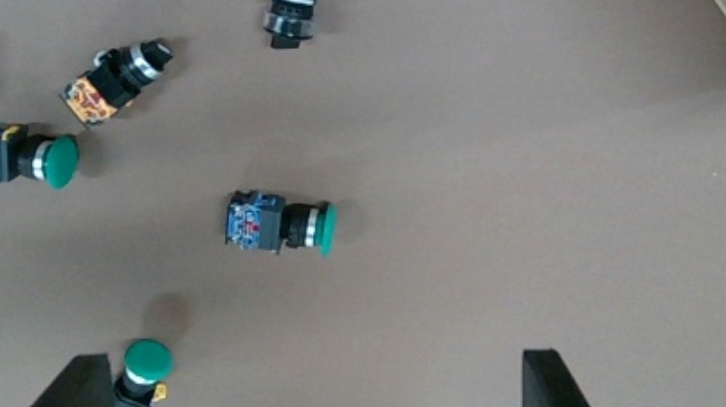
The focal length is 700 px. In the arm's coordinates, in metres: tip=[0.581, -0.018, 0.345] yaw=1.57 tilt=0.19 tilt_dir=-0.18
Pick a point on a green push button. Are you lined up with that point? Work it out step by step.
Green push button: pixel (146, 371)
Where the gripper would land: (360, 47)
Offset right in the picture ≈ -0.171 m
Offset up in the picture ≈ -0.253 m
Picture right, in the arm's axes = (cos(yaw), sin(yaw)) = (cos(1.57), sin(1.57)) = (0.001, 1.000)
Picture up, in the arm's axes = (-sin(yaw), cos(yaw)) = (-1.000, 0.001)
Move = offset right · picture right + offset up · picture up = -0.171 · (0.001, 1.000) + (-0.253) · (-1.000, 0.001) = (0.253, -0.171) m
Goal = tip + move = (0.581, -0.018) + (0.253, -0.171) = (0.834, -0.189) m
Distance to move = √(0.253² + (-0.171)²) = 0.305 m
Lined up (within 0.02 m)? 0.305 ≥ 0.02, so no
